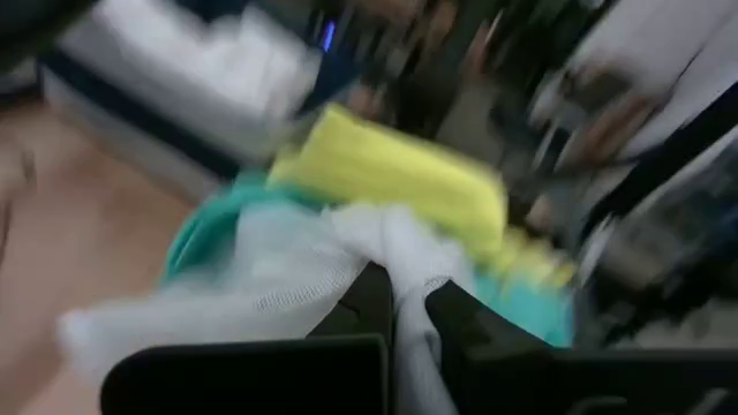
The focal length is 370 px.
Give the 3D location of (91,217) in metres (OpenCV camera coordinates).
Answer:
(-0.249, 0.005, 0.329)

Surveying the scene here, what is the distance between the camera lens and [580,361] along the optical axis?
0.116 ft

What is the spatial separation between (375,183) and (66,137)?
13.35 inches

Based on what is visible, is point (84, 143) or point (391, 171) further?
point (84, 143)

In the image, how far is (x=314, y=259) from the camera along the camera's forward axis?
14.2 cm

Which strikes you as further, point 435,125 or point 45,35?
point 435,125

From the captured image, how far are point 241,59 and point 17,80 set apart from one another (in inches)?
8.93

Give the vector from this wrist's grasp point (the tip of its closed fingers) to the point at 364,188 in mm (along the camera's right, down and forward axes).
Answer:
(-15, -35, 140)

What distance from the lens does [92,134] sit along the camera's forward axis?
39.0cm

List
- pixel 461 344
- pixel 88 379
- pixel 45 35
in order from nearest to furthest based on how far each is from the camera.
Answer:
pixel 461 344, pixel 88 379, pixel 45 35

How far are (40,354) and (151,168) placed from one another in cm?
18.2

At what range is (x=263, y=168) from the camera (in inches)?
12.58

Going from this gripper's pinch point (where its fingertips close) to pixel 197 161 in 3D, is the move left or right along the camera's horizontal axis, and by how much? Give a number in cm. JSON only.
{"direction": "left", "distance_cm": 16.7}

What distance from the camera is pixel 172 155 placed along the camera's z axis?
0.338 meters

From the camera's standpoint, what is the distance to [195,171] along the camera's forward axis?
34.5 cm

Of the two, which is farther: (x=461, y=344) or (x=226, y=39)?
(x=226, y=39)

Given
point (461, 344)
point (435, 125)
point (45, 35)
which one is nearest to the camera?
point (461, 344)

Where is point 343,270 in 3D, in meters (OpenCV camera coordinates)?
(-0.010, 0.021, 0.133)

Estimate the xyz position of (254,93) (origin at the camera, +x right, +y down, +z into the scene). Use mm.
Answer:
(-112, -113, 356)

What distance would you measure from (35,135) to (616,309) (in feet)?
3.072

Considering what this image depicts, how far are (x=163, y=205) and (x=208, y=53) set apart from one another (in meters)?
0.158

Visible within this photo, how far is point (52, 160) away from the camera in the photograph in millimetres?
348

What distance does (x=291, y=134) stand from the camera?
0.345 metres

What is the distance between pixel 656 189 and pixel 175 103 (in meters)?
0.666

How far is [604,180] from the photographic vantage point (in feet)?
2.044

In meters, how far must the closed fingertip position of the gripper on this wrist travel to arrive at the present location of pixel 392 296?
0.029

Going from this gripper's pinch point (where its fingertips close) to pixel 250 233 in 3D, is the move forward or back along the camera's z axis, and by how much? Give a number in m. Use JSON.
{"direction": "forward", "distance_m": 0.055}
